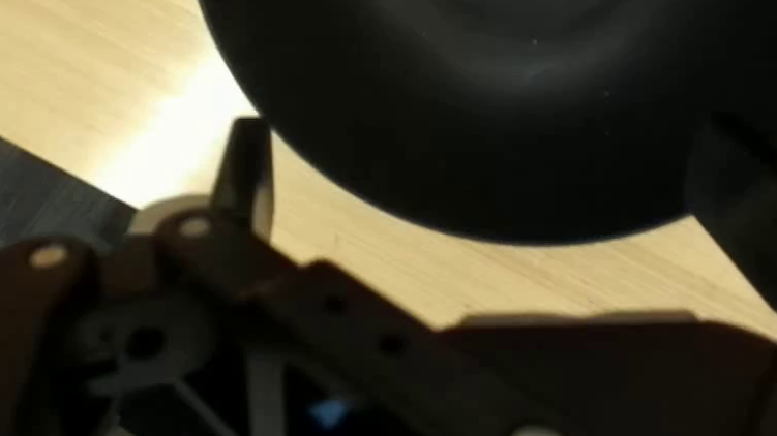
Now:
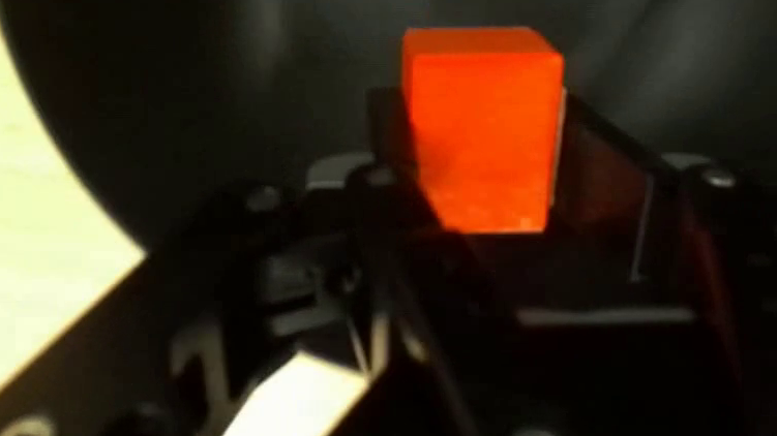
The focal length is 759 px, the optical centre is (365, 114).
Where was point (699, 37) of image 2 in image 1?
[596, 41]
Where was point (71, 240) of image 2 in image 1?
[115, 28]
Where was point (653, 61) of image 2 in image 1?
[562, 46]
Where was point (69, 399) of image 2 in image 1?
on the gripper
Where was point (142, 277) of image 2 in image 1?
on the gripper
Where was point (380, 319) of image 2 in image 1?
on the gripper
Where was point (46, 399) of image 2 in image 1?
on the gripper
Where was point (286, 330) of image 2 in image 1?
on the gripper
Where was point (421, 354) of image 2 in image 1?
on the gripper
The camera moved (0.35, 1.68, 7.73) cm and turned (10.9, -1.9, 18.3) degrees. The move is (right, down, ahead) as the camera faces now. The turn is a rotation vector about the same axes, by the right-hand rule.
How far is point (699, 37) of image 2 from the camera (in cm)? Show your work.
In image 1: (596, 41)
Lens distortion: small
Without the rotation = (596, 41) rotated by (-10.9, 1.9, -18.3) degrees = (609, 110)
Shift in x = 609 - 699 = -90 px
Pixels from centre = 609 - 365 = 244 px
Depth = (focal length * move right - pixels from centre * move ahead) / shift = (759 * 0.35 - 244 * 7.73) / (-90) = (265.65 - 1886.12) / (-90) = -1620.47 / (-90) = 18.0 cm
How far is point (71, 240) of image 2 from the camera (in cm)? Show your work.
In image 1: (115, 28)
Lens distortion: small
Without the rotation = (115, 28) rotated by (-10.9, 1.9, -18.3) degrees = (149, 249)
Shift in x = 149 - 71 = 78 px
Pixels from centre = 149 - 365 = -216 px
Depth = (focal length * move right - pixels from centre * move ahead) / shift = (759 * 0.35 - (-216) * 7.73) / 78 = (265.65 - (-1669.68)) / 78 = 1935.33 / 78 = 24.8 cm
